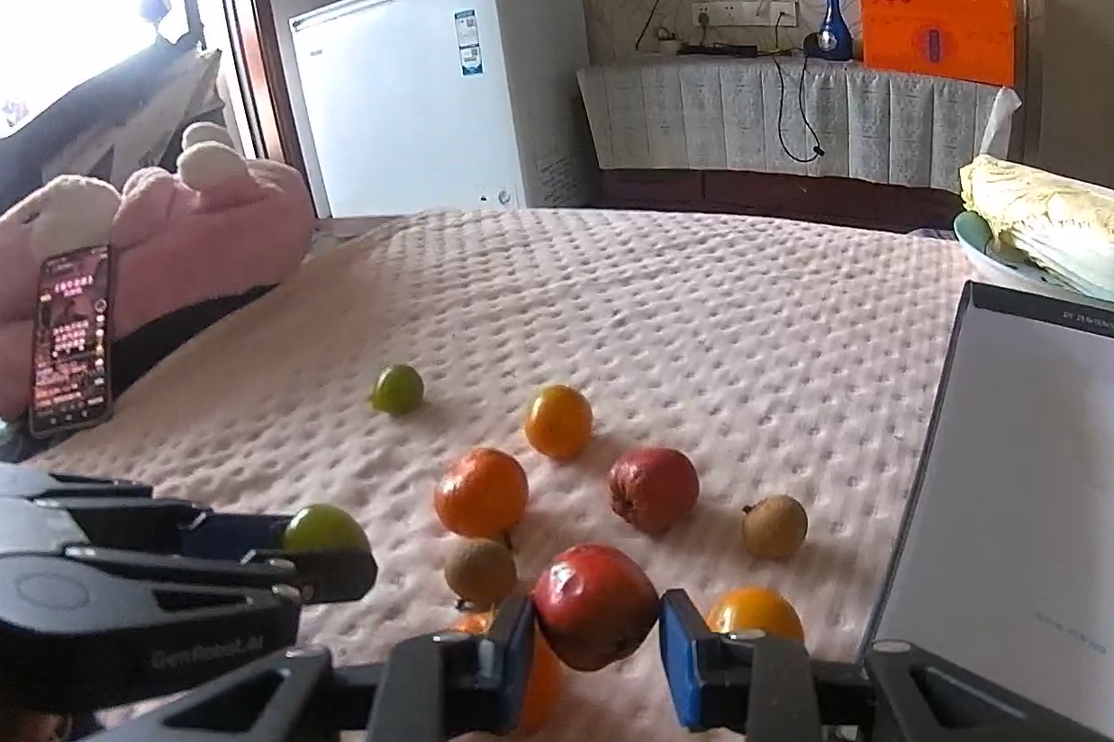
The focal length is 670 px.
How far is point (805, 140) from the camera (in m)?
1.601
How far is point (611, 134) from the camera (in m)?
1.871
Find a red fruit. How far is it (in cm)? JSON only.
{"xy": [596, 605], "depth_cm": 13.8}
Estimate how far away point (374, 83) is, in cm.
179.7
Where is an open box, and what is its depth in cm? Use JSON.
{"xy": [1103, 574], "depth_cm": 20.5}
